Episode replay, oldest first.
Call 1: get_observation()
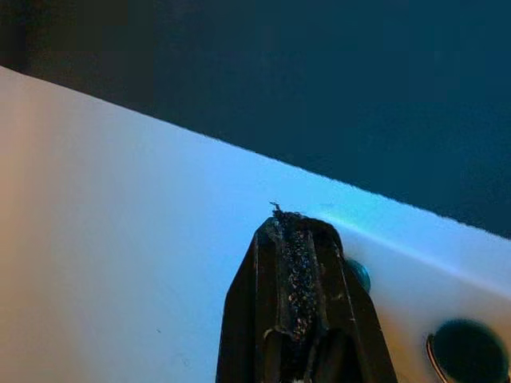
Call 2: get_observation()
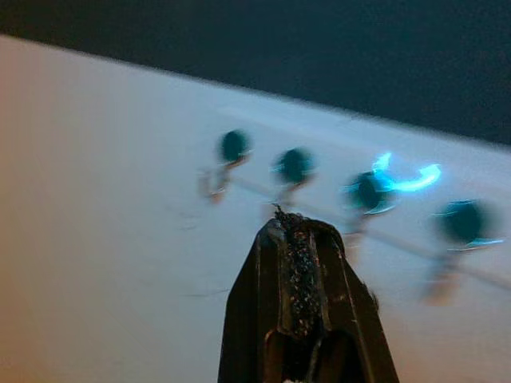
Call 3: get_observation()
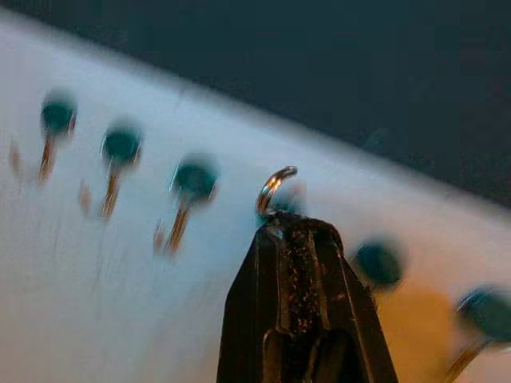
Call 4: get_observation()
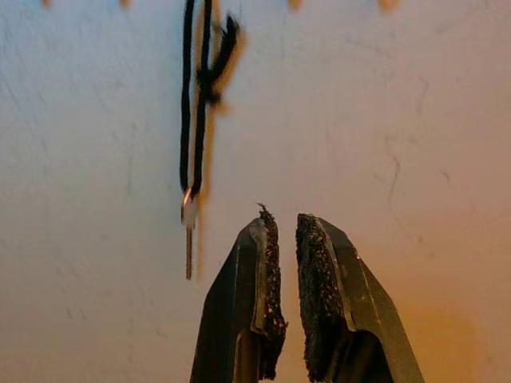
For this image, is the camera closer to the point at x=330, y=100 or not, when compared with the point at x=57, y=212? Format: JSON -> {"answer": true}
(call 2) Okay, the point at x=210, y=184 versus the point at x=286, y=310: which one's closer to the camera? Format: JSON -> {"answer": "point at x=286, y=310"}
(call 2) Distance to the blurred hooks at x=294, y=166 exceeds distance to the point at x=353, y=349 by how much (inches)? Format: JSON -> {"answer_in": 4.5}
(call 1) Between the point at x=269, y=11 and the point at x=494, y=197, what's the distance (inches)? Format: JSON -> {"answer_in": 5.0}
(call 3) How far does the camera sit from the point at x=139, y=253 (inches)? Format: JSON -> {"answer_in": 5.9}
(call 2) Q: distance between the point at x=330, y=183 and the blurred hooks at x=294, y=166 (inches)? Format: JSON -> {"answer_in": 0.9}
